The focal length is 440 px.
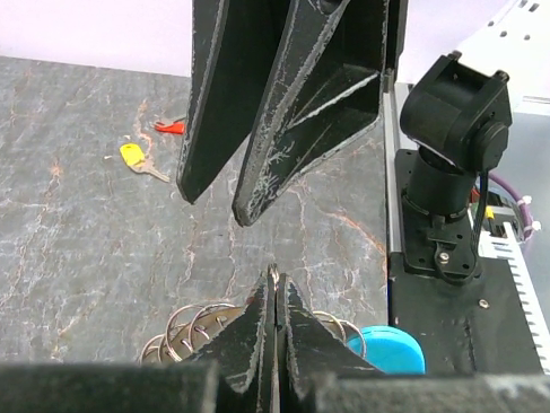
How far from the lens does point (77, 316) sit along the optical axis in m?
0.35

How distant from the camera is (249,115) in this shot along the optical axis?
0.20m

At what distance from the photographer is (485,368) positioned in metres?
0.33

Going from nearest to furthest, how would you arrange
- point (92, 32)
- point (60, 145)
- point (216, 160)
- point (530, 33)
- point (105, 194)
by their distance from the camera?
point (216, 160), point (530, 33), point (105, 194), point (60, 145), point (92, 32)

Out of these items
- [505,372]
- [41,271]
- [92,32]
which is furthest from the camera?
[92,32]

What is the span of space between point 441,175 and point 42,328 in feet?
1.20

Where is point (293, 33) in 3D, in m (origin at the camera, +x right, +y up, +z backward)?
(0.006, 0.056, -0.147)

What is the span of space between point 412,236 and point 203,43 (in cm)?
31.6

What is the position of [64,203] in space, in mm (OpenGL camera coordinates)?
(-215, 3, -456)

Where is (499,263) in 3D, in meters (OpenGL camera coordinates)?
(0.212, -0.054, -0.410)

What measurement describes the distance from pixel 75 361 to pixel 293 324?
0.924 feet

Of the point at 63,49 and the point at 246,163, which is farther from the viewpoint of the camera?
the point at 63,49

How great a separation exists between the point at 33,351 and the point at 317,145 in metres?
0.28

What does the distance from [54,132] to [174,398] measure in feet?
1.96

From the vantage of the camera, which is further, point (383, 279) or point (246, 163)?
point (383, 279)

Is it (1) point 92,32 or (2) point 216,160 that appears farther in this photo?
(1) point 92,32

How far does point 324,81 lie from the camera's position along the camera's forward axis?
16.9cm

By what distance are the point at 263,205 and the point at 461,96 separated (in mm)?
266

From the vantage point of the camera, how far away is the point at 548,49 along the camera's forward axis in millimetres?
359

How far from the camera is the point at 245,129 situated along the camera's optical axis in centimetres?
19.6

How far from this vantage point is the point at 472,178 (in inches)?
16.24

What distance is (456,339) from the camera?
0.35 meters

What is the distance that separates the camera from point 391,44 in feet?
0.60
